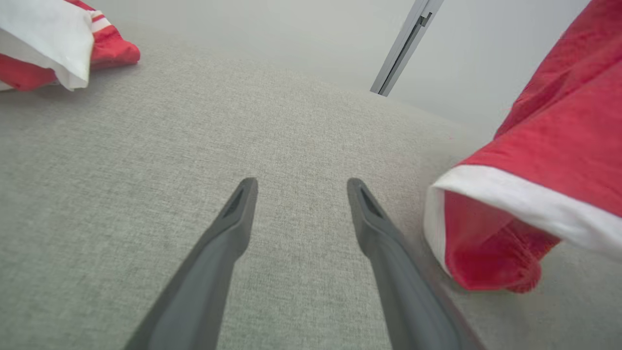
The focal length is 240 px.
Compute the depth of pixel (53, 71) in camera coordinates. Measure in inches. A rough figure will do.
Its depth is about 6 inches.
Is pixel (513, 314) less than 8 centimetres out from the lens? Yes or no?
no
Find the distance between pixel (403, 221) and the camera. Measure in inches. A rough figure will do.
It's about 8 inches away.
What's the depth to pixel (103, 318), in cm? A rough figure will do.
I'd estimate 11 centimetres.
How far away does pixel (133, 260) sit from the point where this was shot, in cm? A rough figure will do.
Its depth is about 13 centimetres.
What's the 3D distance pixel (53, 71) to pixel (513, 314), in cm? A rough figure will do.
Roughly 38 centimetres.
